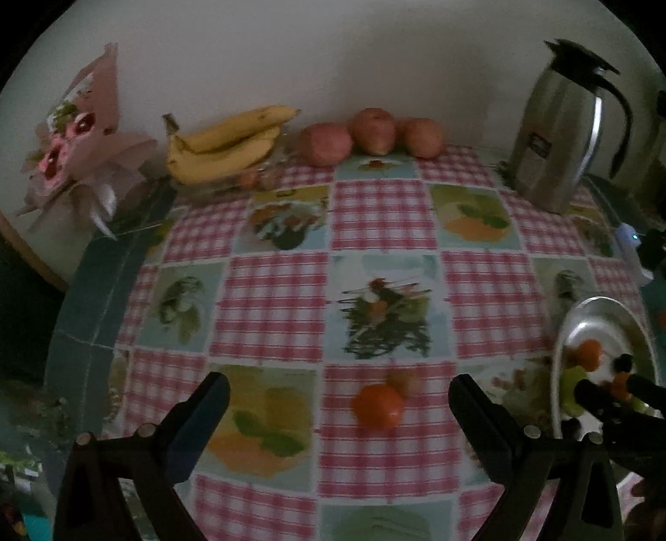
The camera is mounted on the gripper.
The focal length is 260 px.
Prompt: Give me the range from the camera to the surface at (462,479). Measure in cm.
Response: Somewhere near 15.3 centimeters.

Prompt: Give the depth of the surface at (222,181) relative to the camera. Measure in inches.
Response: That's 14.0 inches.

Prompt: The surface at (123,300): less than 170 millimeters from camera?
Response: no

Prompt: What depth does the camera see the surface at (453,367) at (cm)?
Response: 21.2 centimeters.

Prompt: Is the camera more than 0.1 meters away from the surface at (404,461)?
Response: yes

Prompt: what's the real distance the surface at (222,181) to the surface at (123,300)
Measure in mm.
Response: It comes to 235 millimeters.

